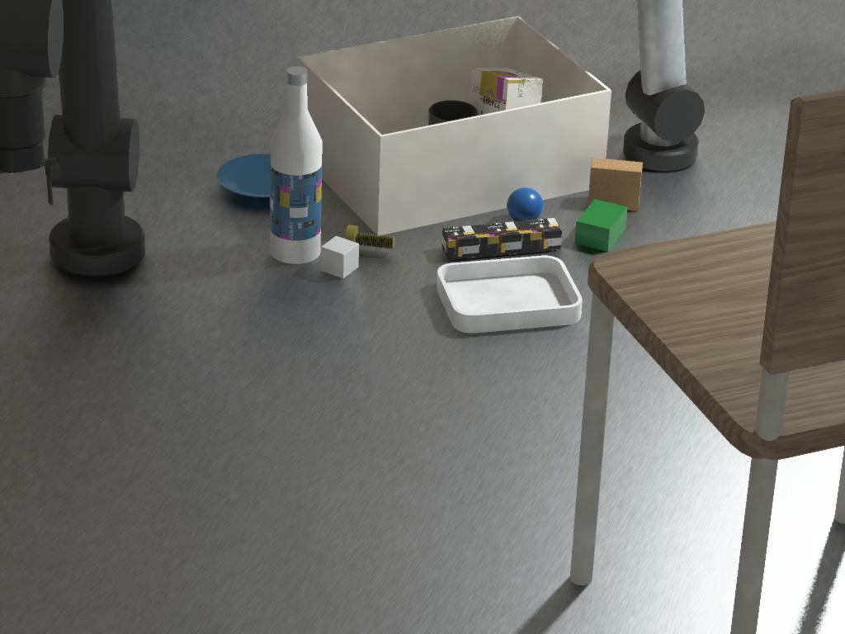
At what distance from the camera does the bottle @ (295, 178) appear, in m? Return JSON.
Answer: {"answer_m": 3.79}
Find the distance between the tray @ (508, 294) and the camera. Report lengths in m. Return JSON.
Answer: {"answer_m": 3.81}
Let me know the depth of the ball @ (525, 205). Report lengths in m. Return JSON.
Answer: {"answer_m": 3.96}
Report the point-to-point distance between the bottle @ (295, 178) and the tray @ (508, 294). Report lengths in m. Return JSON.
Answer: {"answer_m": 0.36}
